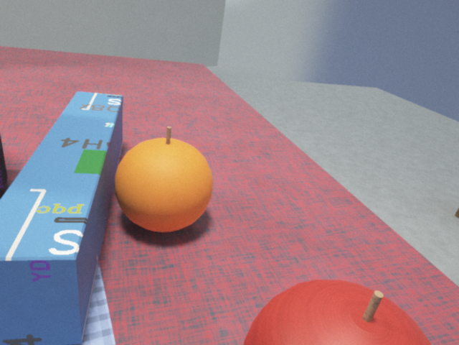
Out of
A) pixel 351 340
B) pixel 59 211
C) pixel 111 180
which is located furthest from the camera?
pixel 111 180

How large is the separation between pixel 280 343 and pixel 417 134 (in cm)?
400.2

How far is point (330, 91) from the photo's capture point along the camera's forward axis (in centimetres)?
484.0

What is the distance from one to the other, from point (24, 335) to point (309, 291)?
111 mm

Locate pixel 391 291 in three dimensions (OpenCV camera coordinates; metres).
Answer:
(0.094, 0.069, 0.200)

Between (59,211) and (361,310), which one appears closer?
(361,310)

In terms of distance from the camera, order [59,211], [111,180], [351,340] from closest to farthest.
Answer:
[351,340] < [59,211] < [111,180]

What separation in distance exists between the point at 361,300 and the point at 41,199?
0.132m

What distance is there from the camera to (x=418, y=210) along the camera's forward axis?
2.113 metres

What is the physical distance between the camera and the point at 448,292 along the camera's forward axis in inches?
8.15

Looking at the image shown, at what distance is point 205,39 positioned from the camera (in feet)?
15.928

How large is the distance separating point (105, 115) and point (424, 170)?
295.6 centimetres

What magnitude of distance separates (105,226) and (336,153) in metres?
2.730

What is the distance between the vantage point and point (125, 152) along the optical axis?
1.010 ft

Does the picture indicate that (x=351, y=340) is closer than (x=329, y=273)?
Yes

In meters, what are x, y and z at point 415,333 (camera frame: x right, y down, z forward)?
(0.055, 0.048, 0.103)

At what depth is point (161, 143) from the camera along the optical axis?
0.661 feet

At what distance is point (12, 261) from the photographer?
0.117 metres

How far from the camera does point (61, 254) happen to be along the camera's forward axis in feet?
0.401

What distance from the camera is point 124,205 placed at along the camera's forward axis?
0.196 m

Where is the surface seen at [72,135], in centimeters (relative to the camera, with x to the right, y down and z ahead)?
(-9.5, -2.3, 21.0)

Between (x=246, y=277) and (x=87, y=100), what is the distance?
0.599ft

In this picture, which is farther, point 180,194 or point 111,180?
point 111,180
